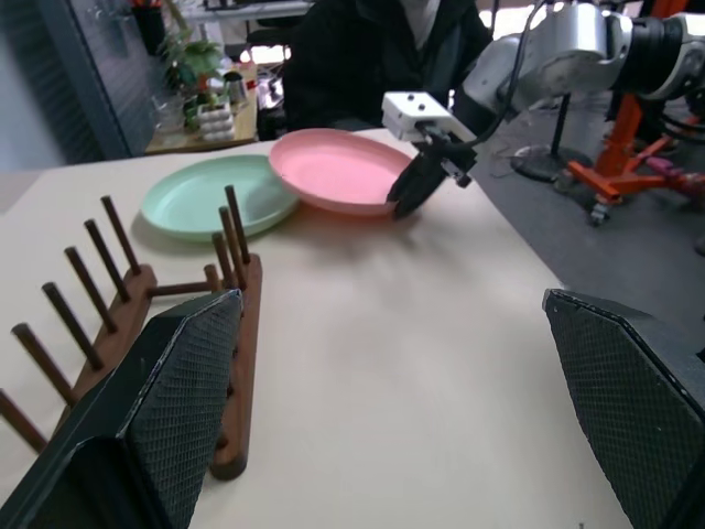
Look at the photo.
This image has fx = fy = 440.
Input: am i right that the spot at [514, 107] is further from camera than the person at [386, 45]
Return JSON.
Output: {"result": false}
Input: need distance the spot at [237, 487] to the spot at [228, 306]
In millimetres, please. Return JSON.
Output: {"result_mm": 202}
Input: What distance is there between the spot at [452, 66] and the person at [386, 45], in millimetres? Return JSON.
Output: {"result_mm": 157}
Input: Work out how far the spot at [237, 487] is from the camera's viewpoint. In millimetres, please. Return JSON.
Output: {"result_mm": 254}
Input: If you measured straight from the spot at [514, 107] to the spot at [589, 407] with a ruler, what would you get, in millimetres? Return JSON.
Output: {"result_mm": 389}
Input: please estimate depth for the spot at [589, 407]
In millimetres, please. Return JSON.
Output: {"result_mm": 83}
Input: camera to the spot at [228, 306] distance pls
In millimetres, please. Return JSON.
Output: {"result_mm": 96}
